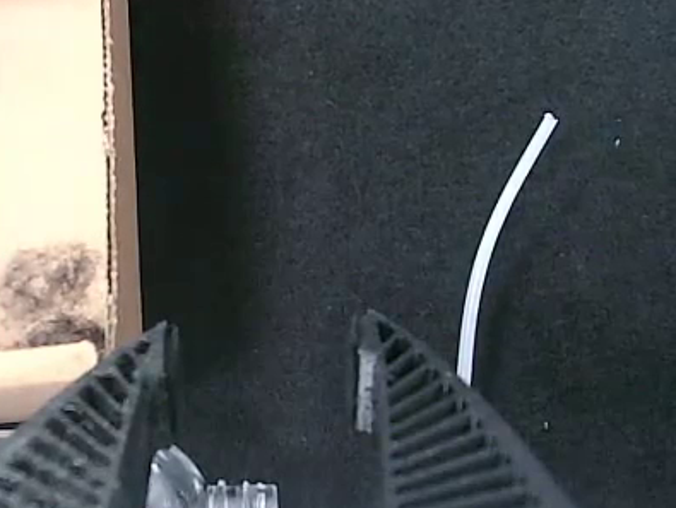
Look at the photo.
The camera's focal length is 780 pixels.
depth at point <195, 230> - 0.196m
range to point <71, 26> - 0.210m
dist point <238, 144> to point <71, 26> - 0.059m
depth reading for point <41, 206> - 0.194m
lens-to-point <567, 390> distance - 0.191m
